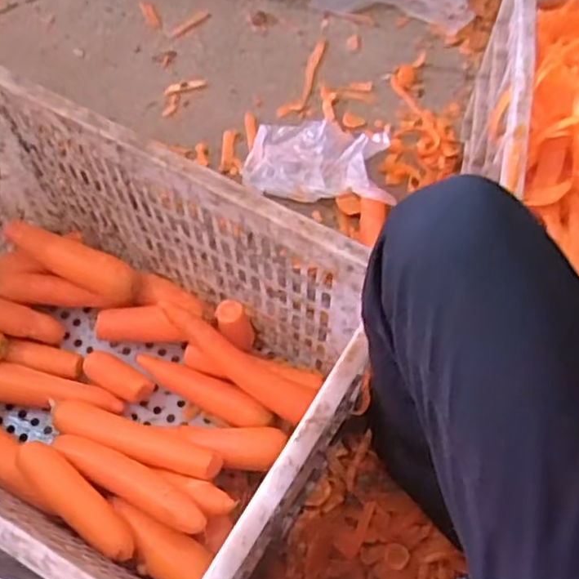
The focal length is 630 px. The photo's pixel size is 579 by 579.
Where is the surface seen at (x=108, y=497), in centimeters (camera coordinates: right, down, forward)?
(-18.8, 21.7, 62.0)

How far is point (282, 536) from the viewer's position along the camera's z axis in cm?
67.1

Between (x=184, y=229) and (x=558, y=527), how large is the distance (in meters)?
0.466

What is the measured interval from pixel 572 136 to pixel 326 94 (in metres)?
0.464

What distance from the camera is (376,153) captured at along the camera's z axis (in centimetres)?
95.7

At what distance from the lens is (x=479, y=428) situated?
372mm

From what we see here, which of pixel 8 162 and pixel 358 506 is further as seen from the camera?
pixel 8 162

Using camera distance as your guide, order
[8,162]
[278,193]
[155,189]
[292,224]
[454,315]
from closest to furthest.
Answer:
1. [454,315]
2. [292,224]
3. [155,189]
4. [8,162]
5. [278,193]

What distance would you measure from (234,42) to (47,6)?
0.318m

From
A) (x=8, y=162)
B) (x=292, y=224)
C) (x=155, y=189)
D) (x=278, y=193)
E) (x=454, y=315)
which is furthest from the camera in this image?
(x=278, y=193)

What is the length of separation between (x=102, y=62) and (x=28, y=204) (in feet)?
1.085

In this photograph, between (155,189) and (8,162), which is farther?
(8,162)

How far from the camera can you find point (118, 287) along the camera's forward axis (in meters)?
0.773

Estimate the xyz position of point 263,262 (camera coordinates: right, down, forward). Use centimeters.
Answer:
(-2.7, -2.1, 63.6)

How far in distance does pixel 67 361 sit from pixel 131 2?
26.78 inches

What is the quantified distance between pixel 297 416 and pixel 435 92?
0.582m

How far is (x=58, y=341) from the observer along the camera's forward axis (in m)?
0.776

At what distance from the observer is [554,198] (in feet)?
2.145

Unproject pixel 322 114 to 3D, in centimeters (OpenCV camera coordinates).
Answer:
(4.7, -24.9, 101.1)

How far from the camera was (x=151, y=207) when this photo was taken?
0.677 meters

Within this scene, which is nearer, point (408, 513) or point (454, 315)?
point (454, 315)

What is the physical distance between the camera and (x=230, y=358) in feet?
2.335

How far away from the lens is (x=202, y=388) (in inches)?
28.78
